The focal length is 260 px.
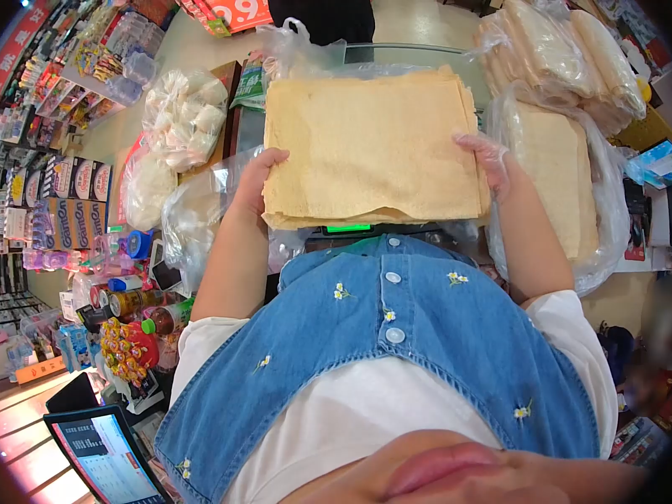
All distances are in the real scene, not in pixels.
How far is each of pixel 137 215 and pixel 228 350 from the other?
0.578 metres

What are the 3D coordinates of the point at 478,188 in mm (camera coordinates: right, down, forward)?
(228, -101, 358)

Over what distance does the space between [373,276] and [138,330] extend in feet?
1.777

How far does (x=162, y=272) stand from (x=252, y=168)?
0.576 meters

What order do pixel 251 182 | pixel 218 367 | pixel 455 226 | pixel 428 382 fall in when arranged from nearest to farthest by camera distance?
1. pixel 428 382
2. pixel 218 367
3. pixel 251 182
4. pixel 455 226

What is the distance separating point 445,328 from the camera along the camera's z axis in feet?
0.714

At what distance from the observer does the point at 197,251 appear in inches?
21.88

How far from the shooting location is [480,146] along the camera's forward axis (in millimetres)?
316

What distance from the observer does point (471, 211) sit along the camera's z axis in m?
0.367

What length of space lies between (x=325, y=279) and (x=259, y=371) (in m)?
0.119

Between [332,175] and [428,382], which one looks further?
[332,175]

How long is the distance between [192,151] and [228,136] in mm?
116

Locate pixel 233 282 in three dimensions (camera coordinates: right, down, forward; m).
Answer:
(-0.144, 0.043, 0.342)

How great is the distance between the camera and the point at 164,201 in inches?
23.18

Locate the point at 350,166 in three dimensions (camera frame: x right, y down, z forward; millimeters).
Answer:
(23, -136, 394)

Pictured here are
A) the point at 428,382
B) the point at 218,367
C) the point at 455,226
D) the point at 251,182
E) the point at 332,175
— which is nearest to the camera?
the point at 428,382

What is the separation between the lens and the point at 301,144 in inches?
14.85

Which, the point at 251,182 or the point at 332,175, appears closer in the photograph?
the point at 251,182

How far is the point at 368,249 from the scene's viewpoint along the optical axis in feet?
1.396

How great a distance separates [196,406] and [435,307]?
0.244m

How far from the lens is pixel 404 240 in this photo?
1.387 feet

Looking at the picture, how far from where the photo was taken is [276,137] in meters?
0.365
